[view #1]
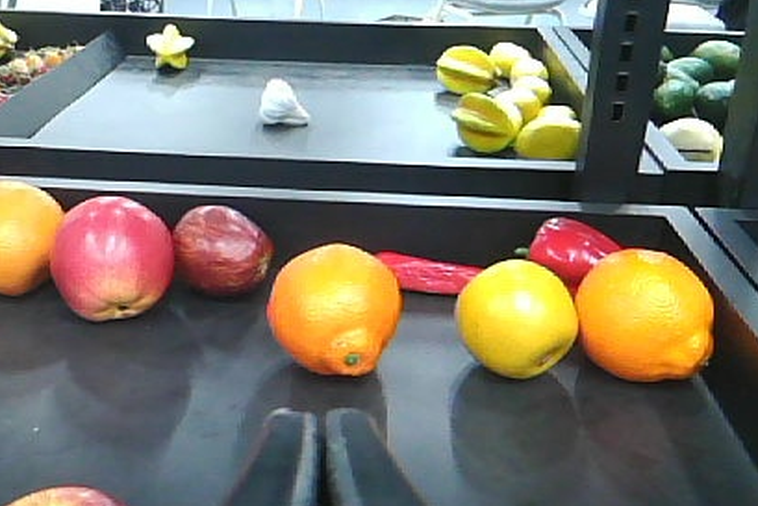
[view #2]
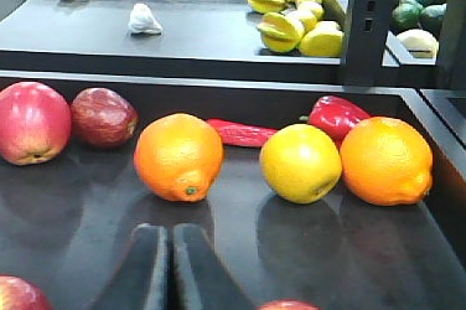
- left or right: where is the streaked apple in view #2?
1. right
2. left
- 2
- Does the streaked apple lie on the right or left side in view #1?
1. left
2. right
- 1
